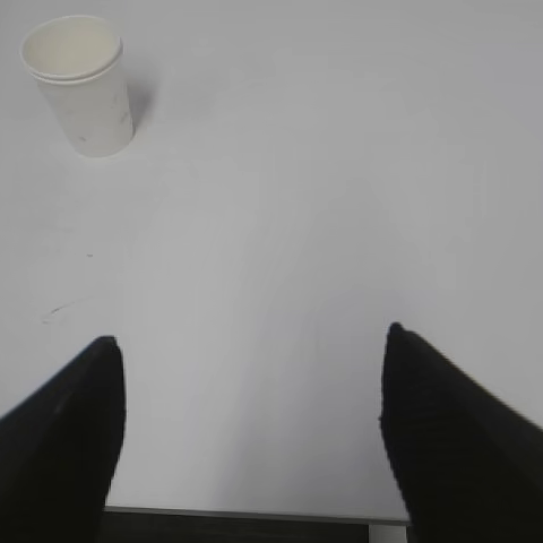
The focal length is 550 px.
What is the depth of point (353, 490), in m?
0.309
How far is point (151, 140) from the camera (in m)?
0.469
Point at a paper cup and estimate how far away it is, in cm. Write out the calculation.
Position in the image: (83, 85)
Edge pixels: (50, 105), (121, 63)
Span in the image = √((121 - 50)² + (105 - 63)²) = 82 px
True span ≈ 6.2 cm
Distance = focal length · true span / span in the image = 550 · 6.2 / 82 = 41.6 cm
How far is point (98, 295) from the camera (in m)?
0.383
